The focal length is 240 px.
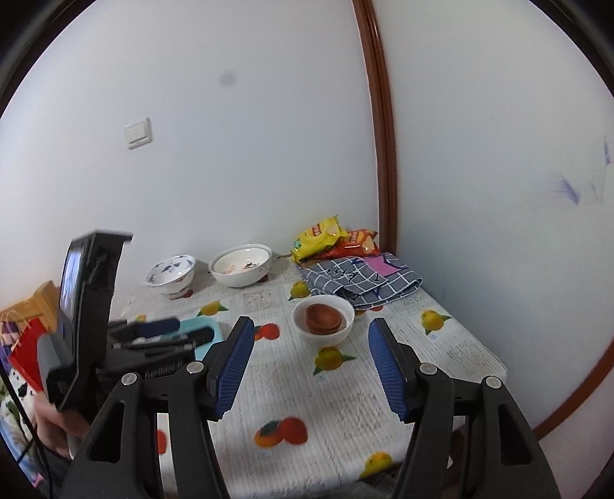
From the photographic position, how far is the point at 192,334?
187 mm

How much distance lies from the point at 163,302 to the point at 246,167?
500mm

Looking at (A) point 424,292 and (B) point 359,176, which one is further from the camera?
(B) point 359,176

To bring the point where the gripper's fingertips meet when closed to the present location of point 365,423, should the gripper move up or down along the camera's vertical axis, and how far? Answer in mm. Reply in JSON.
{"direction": "down", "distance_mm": 212}

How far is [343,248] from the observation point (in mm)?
718

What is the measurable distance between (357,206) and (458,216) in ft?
1.278

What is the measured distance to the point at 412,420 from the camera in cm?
6.1

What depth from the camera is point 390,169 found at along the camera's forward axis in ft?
2.493

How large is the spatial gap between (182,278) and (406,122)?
83.3 centimetres

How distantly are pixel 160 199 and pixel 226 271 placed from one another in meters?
0.332

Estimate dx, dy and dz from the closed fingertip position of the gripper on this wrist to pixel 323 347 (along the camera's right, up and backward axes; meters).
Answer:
(0.022, -0.135, -0.321)

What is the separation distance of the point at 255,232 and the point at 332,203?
286 millimetres

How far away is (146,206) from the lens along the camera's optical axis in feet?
2.063

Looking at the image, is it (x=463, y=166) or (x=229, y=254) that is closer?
(x=463, y=166)

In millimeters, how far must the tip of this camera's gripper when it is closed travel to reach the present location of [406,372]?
65

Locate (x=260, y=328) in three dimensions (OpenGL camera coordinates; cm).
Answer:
(-11.6, -15.2, -51.2)

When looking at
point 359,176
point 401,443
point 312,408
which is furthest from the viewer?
point 359,176

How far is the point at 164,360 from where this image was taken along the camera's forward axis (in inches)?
5.06

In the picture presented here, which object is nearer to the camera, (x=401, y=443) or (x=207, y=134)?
(x=401, y=443)

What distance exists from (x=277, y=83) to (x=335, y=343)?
0.746 metres

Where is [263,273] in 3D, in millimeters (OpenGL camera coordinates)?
(-136, -35, -662)

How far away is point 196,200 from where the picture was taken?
678mm

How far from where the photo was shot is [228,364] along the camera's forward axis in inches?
3.05

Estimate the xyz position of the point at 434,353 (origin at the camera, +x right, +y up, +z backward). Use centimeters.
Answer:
(23.9, -17.8, -39.0)

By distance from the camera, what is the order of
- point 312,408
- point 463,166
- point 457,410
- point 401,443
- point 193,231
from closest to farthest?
point 457,410 < point 401,443 < point 312,408 < point 463,166 < point 193,231

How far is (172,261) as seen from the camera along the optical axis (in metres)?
0.711

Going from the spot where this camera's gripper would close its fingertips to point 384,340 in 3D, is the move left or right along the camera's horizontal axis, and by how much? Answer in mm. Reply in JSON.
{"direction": "right", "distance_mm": 30}
